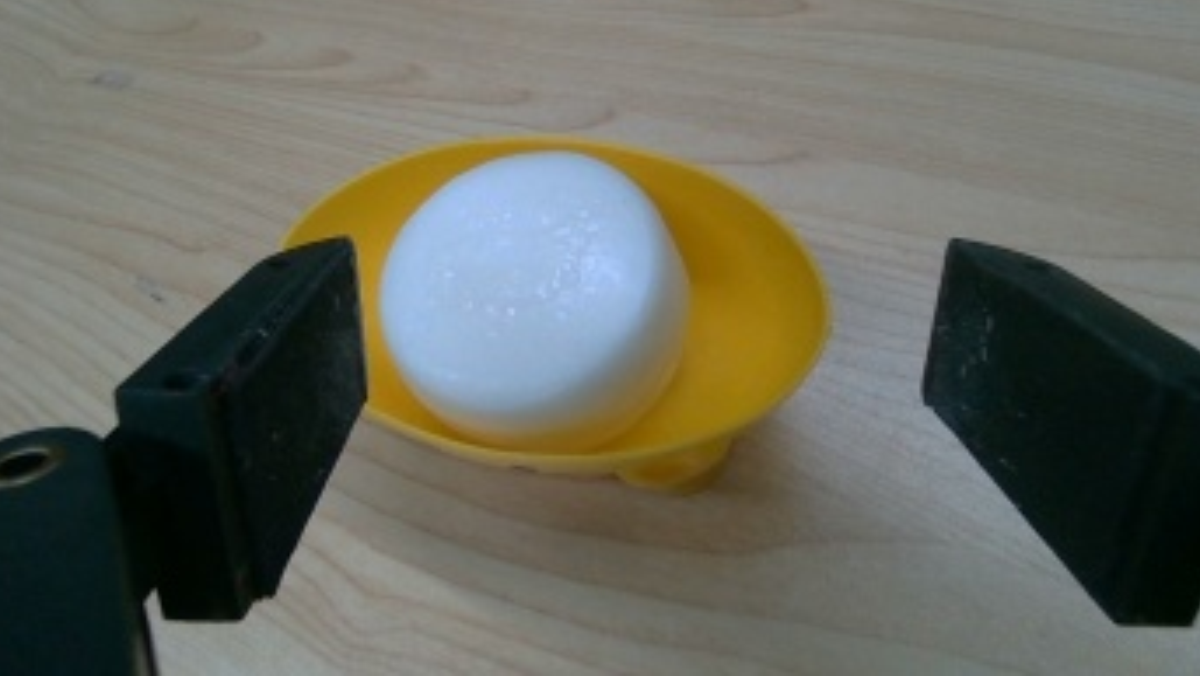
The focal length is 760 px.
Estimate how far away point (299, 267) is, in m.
0.087
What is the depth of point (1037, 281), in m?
0.081
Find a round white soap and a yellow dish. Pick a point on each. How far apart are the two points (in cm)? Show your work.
Round white soap: pixel (537, 278), depth ≈ 15.5 cm
Yellow dish: pixel (760, 299), depth ≈ 16.3 cm
Offset in the image plane ≈ 4.8 cm
Depth offset = 16.3 − 15.5 = 0.8 cm
Distance = √(offset in the image plane² + depth offset²) = √(4.8² + 0.8²) = 4.9 cm
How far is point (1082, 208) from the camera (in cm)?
20.4
